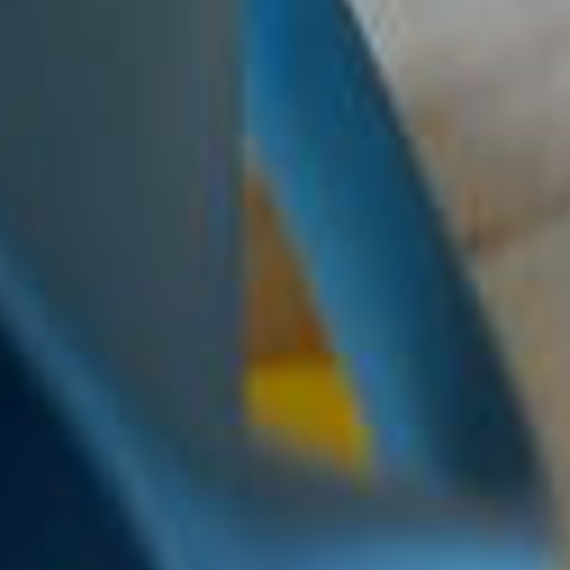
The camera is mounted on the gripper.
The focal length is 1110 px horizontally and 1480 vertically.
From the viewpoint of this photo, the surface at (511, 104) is 15.6 cm away.
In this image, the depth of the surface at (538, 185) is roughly 16.2 cm.
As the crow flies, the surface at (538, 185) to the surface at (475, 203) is 0.9 cm.
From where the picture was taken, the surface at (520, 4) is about 14.9 cm away.
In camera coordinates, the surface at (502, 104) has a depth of 15.6 cm.
